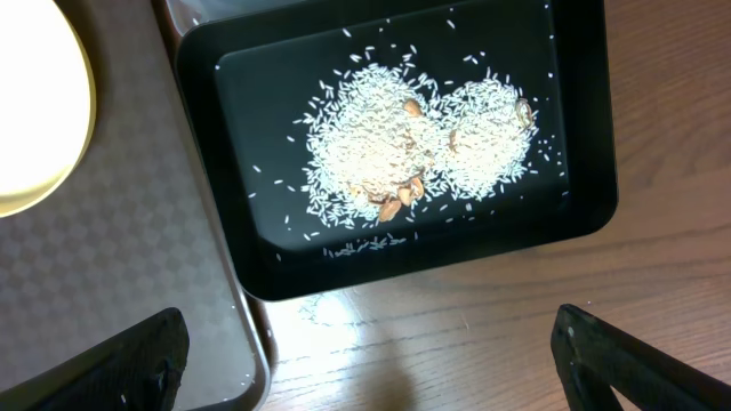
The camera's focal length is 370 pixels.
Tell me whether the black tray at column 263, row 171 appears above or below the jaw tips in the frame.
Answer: above
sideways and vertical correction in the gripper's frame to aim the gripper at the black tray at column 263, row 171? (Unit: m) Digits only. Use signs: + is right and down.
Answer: [-0.076, 0.024]
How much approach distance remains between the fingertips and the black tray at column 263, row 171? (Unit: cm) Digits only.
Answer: 19.3
